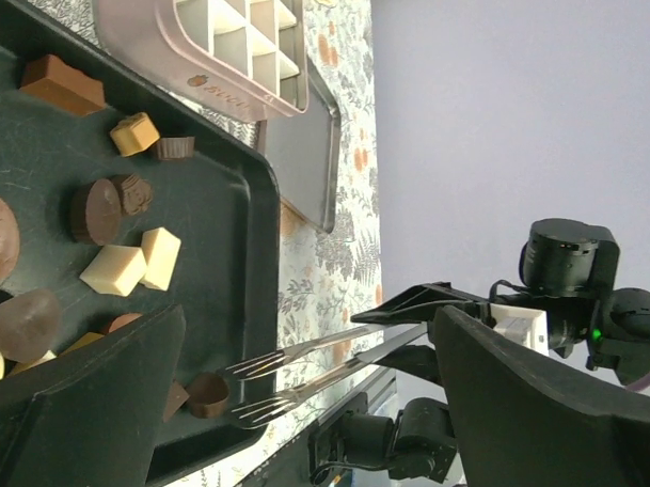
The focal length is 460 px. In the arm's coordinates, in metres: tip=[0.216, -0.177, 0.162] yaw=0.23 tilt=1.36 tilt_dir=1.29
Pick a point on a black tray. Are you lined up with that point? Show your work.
Black tray: at (9, 146)
Spot straight below the gripper: (26, 312)
Error right in the image ≈ -0.005 m
Error up in the image ≈ 0.079 m
Image right, in the arm's axes = (cos(yaw), sin(yaw)) = (cos(0.23), sin(0.23)) = (0.974, 0.228)
Image up, in the arm's axes = (-sin(yaw), cos(yaw)) = (-0.228, 0.974)
Move = error right · image right + error up · image up = -0.005 · (0.974, 0.228) + 0.079 · (-0.228, 0.974) = (-0.023, 0.076) m
Target = tip + move = (0.216, -0.177) + (-0.023, 0.076) = (0.193, -0.101) m
Distance to move = √((-0.023)² + 0.076²) = 0.079 m
Lined up (within 0.02 m)? 0.079 ≥ 0.02, so no
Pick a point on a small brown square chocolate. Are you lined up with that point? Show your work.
Small brown square chocolate: at (57, 82)
Spot straight below the gripper: (26, 312)
Error right in the image ≈ 0.001 m
Error up in the image ≈ 0.112 m
Image right, in the arm's axes = (cos(yaw), sin(yaw)) = (cos(0.23), sin(0.23)) = (0.974, 0.228)
Image up, in the arm's axes = (-sin(yaw), cos(yaw)) = (-0.228, 0.974)
Move = error right · image right + error up · image up = 0.001 · (0.974, 0.228) + 0.112 · (-0.228, 0.974) = (-0.025, 0.109) m
Target = tip + move = (0.216, -0.177) + (-0.025, 0.109) = (0.191, -0.068) m
Distance to move = √((-0.025)² + 0.109²) = 0.112 m
Lined up (within 0.02 m)? 0.112 ≥ 0.02, so no
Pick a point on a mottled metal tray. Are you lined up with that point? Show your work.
Mottled metal tray: at (298, 140)
Spot straight below the gripper: (26, 312)
Error right in the image ≈ 0.310 m
Error up in the image ≈ 0.202 m
Image right, in the arm's axes = (cos(yaw), sin(yaw)) = (cos(0.23), sin(0.23)) = (0.974, 0.228)
Image up, in the arm's axes = (-sin(yaw), cos(yaw)) = (-0.228, 0.974)
Move = error right · image right + error up · image up = 0.310 · (0.974, 0.228) + 0.202 · (-0.228, 0.974) = (0.256, 0.267) m
Target = tip + move = (0.216, -0.177) + (0.256, 0.267) = (0.472, 0.090) m
Distance to move = √(0.256² + 0.267²) = 0.370 m
Lined up (within 0.02 m)? 0.370 ≥ 0.02, so no
